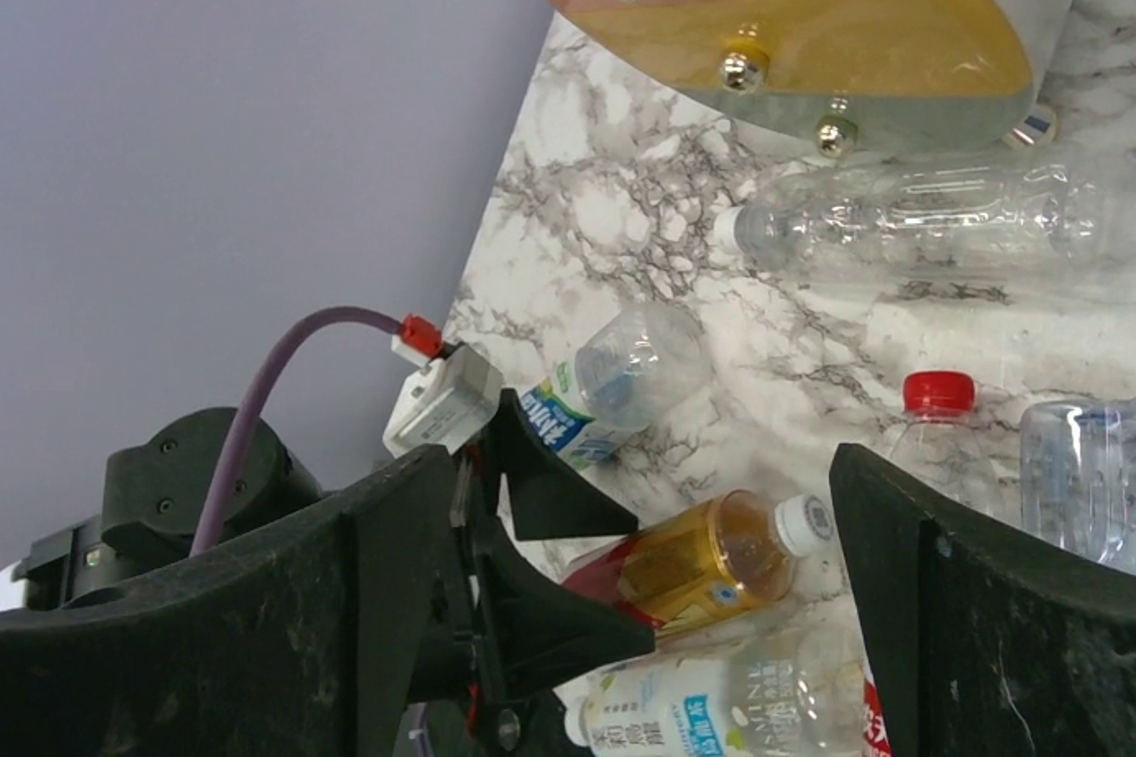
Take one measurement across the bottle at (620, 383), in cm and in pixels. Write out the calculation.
Actual size: about 7.0 cm
Endpoints: (589, 341), (650, 423)
Size in pixels = sqrt((650 - 589)^2 + (423 - 341)^2) = 102 px
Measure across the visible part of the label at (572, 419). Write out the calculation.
Actual size: about 7.1 cm
Endpoints: (540, 385), (608, 456)
Size in pixels = sqrt((608 - 540)^2 + (456 - 385)^2) = 98 px
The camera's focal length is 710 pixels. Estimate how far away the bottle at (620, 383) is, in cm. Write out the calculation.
Depth = focal length * actual size / size in pixels = 710 * 7.0 / 102 = 48.7 cm
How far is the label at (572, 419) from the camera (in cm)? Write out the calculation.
Depth = focal length * actual size / size in pixels = 710 * 7.1 / 98 = 51.4 cm
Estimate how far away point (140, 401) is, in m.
0.650
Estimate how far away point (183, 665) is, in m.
0.067
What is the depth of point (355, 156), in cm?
69.3
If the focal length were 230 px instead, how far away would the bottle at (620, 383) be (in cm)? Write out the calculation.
Depth = focal length * actual size / size in pixels = 230 * 7.0 / 102 = 15.8 cm
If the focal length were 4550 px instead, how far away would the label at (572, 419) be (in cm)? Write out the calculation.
Depth = focal length * actual size / size in pixels = 4550 * 7.1 / 98 = 329.6 cm
